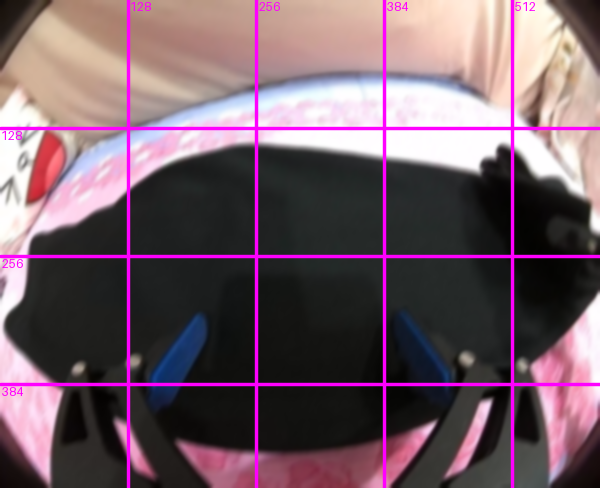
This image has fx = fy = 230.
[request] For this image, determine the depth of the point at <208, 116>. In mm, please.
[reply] 329
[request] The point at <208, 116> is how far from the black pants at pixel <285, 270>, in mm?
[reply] 335
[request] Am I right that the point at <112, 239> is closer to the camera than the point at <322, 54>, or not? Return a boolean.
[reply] True
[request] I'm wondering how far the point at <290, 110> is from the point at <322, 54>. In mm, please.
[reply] 124
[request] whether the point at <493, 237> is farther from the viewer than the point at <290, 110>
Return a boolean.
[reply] False
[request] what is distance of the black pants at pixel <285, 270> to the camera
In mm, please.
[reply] 139
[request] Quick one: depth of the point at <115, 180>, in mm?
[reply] 257
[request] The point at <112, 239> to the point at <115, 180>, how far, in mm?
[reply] 174
